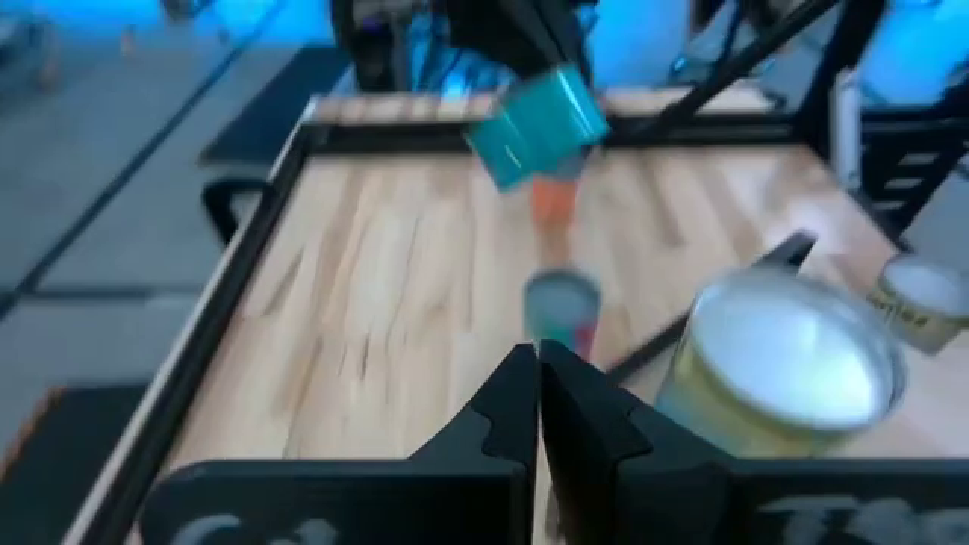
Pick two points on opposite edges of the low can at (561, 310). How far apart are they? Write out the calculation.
Physical size ≈ 5.9 cm
Edge pixels: (525, 302), (597, 319)
Size in pixels = √((597 − 525)² + (319 − 302)²) = 74 px
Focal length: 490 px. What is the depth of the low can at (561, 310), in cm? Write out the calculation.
Depth = focal length × physical size / size in pixels = 490 × 5.9 / 74 = 39.1 cm
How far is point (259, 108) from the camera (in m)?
2.75
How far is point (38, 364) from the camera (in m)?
1.53
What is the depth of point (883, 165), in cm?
72.5
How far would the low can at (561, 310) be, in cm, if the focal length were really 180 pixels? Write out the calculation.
Depth = focal length × physical size / size in pixels = 180 × 5.9 / 74 = 14.4 cm
